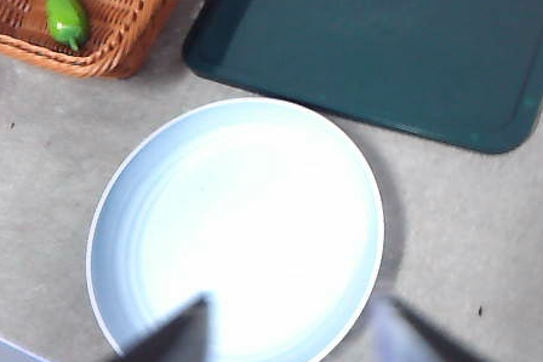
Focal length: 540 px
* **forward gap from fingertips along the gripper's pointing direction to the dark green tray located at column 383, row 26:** 12.4 in
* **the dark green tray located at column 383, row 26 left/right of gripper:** right
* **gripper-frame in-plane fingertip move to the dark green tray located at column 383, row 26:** right by 2.5 in; up by 1.8 in
